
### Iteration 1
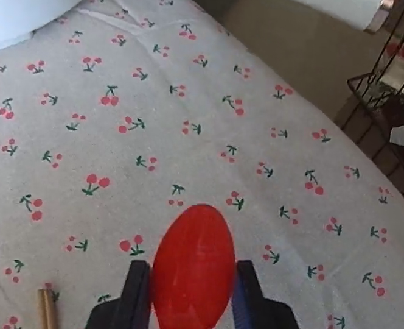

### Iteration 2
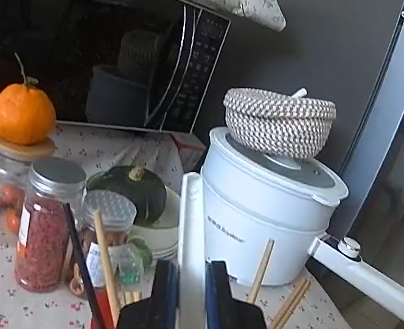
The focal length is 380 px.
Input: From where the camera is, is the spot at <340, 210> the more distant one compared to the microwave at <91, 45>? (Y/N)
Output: Y.
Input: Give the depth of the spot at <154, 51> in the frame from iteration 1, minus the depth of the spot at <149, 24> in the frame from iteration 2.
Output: -0.291 m.
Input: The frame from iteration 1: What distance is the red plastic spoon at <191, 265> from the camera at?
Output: Approximately 0.118 m.
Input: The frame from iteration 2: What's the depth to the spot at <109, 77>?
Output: Approximately 0.574 m.
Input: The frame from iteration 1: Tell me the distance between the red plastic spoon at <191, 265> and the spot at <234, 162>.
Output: Approximately 0.128 m.
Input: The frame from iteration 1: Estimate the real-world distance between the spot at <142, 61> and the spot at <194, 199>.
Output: Approximately 0.114 m.
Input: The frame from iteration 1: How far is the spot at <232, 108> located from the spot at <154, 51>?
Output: Approximately 0.076 m.
